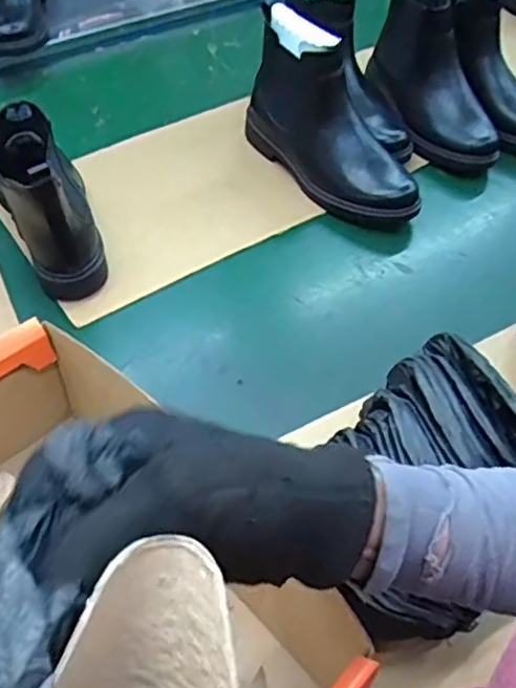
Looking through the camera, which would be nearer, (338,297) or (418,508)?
(418,508)

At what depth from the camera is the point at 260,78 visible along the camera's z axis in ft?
2.78

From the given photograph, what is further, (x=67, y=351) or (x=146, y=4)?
(x=146, y=4)

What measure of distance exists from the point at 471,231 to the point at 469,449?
0.41 m

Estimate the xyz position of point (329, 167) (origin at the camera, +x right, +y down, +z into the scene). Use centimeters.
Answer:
(8.7, -21.4, 81.0)

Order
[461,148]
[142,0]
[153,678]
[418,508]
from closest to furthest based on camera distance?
[153,678], [418,508], [461,148], [142,0]

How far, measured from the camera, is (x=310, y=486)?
10.29 inches

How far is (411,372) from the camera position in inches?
21.89

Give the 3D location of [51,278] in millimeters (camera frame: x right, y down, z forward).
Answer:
(-212, -68, 697)

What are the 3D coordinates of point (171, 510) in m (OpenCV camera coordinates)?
(-0.030, 0.057, 0.234)

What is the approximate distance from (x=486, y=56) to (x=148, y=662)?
896 millimetres

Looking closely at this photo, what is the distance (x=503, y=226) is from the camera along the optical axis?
2.768 feet

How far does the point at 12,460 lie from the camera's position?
19.70 inches

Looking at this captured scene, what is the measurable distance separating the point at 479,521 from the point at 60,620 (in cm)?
18.5

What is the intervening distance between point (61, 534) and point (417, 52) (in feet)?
2.79

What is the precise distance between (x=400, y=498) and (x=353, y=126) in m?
0.61

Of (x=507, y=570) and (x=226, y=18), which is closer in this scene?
(x=507, y=570)

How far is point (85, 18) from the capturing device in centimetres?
118.8

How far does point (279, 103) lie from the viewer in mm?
820

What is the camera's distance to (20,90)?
3.134 ft

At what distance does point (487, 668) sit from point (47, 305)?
527 mm

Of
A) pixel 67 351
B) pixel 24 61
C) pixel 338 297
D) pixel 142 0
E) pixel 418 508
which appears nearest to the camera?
pixel 418 508

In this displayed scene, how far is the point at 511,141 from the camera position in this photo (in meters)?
0.92
